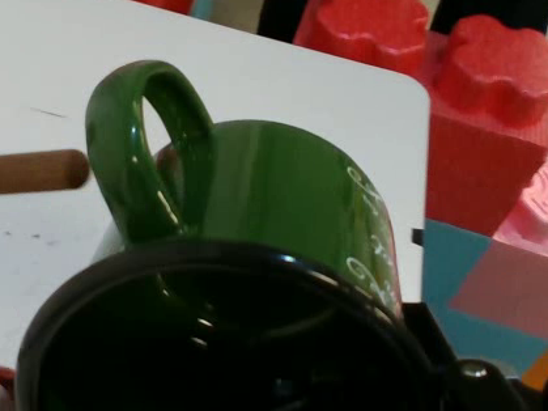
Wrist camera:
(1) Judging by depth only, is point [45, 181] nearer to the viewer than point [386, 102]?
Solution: Yes
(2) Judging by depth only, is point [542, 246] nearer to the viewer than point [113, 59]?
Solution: No
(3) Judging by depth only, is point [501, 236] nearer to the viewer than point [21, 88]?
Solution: No
